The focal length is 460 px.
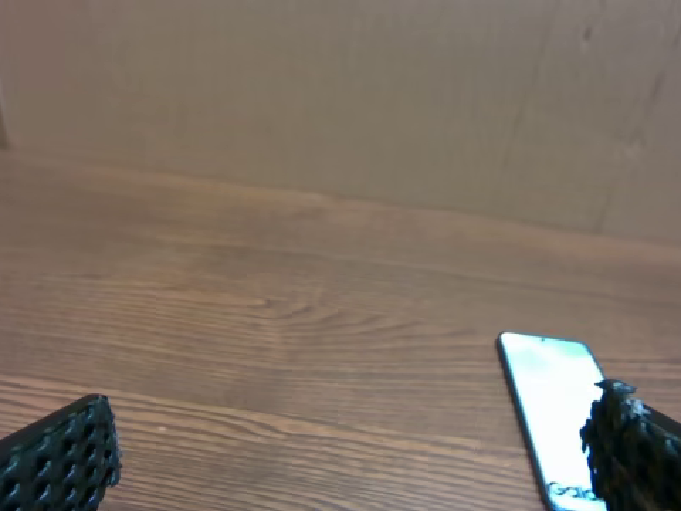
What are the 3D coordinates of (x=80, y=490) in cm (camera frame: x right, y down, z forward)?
(-4.6, 4.1, 8.0)

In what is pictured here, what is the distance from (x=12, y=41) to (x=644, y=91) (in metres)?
0.774

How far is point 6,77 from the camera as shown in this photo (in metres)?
0.590

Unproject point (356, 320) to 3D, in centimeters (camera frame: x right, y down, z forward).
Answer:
(1.4, 5.6, 39.8)

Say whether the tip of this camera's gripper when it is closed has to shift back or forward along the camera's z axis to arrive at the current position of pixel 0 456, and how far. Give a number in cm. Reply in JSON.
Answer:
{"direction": "back", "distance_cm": 3.2}

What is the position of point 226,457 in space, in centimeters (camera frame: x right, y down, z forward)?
(-6.8, 12.0, 27.1)

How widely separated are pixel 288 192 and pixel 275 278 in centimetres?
20.8

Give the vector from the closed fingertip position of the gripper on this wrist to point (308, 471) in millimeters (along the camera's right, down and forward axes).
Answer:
(-17, 93, 174)

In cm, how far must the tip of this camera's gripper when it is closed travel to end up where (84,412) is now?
4.7

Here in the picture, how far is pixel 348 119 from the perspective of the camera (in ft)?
1.911

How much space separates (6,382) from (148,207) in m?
0.274

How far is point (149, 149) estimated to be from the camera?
0.620m

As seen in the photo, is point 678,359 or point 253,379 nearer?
point 253,379

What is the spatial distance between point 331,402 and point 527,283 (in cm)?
27.2

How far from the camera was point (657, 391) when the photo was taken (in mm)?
363

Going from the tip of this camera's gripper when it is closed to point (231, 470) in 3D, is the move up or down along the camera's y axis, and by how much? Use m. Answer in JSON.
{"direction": "down", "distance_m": 0.090}

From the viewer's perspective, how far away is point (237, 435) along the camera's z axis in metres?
0.286

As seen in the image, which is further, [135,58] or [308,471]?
[135,58]

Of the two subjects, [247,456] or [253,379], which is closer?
[247,456]

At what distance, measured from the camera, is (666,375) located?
38.0cm

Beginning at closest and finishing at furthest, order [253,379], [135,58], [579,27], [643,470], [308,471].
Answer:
[643,470], [308,471], [253,379], [579,27], [135,58]

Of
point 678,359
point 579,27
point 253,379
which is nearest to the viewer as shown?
point 253,379

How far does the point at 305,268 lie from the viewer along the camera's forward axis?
1.509 ft

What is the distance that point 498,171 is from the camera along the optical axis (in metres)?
0.598

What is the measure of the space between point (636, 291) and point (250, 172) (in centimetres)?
48.4

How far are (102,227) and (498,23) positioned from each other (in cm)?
49.1

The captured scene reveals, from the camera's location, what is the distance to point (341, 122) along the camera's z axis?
584 millimetres
